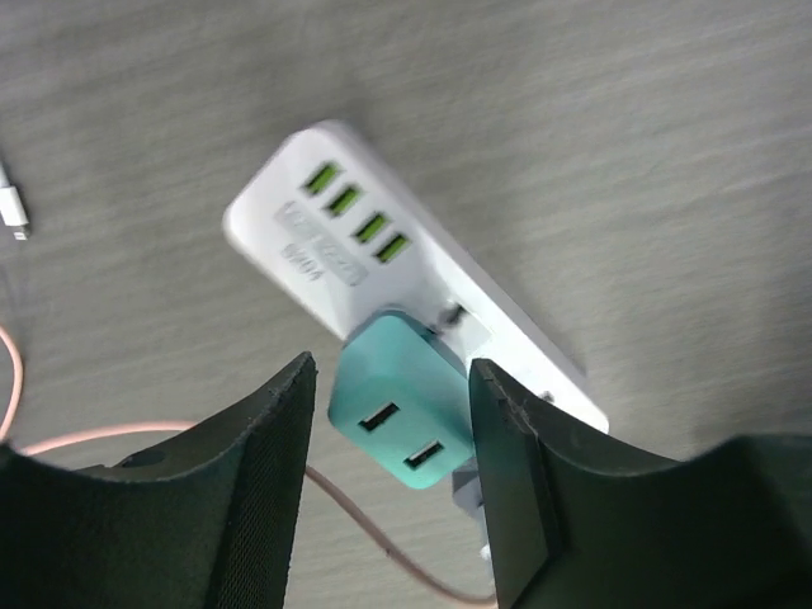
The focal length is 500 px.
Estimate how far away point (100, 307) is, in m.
0.21
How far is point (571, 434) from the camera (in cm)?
8.9
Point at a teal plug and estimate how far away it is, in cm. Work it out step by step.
Position in the image: (399, 400)
Endpoints: (356, 444), (452, 363)
Apparent size = √((452 − 356)² + (444 − 363)²) = 126 px
Real size ≈ 3.5 cm
Depth = focal length × real size ÷ apparent size = 500 × 3.5 ÷ 126 = 13.9 cm
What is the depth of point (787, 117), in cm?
17.1
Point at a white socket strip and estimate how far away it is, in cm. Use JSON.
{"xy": [294, 229], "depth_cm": 16.9}
